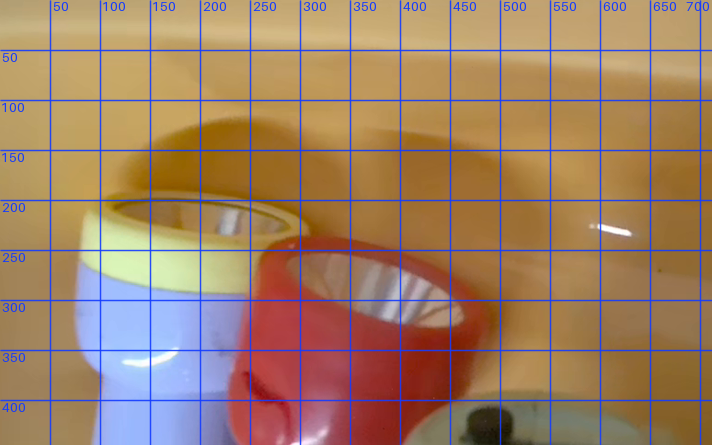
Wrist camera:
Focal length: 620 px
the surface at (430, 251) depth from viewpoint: 14.4 centimeters.
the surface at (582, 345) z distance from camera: 12.5 centimeters.
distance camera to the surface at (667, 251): 11.2 centimeters.
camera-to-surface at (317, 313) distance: 11.5 centimeters.
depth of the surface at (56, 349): 17.8 centimeters.
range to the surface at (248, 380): 12.3 centimeters.
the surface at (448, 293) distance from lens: 12.5 centimeters.
